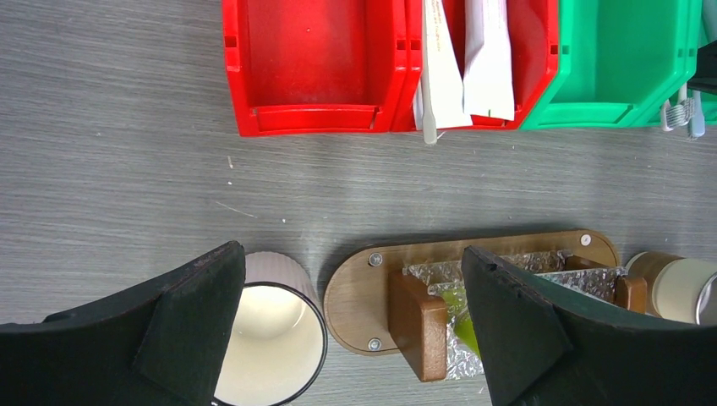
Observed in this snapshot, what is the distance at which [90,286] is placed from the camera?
0.976ft

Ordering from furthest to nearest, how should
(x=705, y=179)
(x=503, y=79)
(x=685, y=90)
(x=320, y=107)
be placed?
(x=705, y=179) > (x=685, y=90) > (x=503, y=79) > (x=320, y=107)

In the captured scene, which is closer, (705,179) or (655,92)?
(655,92)

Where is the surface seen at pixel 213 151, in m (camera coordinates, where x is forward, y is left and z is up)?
(0.305, 0.121, 0.045)

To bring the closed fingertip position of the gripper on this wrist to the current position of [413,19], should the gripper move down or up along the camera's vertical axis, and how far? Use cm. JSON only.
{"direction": "up", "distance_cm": 14.5}

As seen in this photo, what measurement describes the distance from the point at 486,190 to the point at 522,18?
154 millimetres

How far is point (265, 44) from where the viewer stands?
30.2 centimetres

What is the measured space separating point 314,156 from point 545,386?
0.268m

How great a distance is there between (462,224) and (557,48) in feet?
0.557

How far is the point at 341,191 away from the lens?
0.332 m

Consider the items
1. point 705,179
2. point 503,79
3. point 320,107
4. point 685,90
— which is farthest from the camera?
point 705,179

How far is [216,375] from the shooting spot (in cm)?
11.9

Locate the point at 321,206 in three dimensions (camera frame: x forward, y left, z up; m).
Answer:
(0.330, 0.033, -0.001)

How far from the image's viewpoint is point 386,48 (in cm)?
26.2

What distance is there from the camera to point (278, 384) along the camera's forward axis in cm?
24.4

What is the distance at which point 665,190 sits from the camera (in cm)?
41.1

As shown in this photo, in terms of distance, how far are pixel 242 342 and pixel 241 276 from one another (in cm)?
18.1

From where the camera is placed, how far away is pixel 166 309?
8.7cm

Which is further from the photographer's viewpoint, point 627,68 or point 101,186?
point 627,68

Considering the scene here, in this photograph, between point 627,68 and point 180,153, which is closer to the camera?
point 180,153

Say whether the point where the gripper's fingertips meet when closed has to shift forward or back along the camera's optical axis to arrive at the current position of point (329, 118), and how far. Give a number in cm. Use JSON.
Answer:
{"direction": "forward", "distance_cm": 13.4}

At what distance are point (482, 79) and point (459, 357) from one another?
0.217 m

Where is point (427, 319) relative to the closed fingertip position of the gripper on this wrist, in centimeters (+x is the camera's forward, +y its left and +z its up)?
(9.8, -4.9, -5.9)

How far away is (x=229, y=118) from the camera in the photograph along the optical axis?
305mm

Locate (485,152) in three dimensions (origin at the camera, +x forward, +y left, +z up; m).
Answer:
(0.358, -0.125, 0.052)

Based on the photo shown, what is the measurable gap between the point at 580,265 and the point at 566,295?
29.1cm

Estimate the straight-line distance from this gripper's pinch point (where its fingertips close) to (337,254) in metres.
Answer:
0.192
